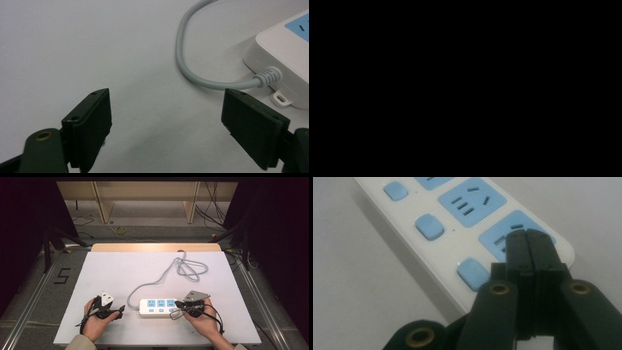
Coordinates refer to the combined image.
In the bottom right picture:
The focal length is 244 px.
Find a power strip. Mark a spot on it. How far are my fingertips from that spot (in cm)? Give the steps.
Where the fingertips would meet: pixel (523, 246), depth: about 11.2 cm
Power strip: pixel (452, 211), depth: about 15.5 cm
Forward = object depth - fingertip depth = 15.5 - 11.2 = 4.3 cm
Right of the fingertips: about -4.2 cm
Down from the fingertips: about -2.0 cm
Straight-line distance = sqrt(forward^2 + right^2 + down^2) = sqrt(4.3^2 + (-4.2)^2 + (-2.0)^2) = 6.3 cm
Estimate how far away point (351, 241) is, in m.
0.17
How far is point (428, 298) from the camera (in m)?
0.15
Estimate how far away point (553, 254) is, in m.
0.09
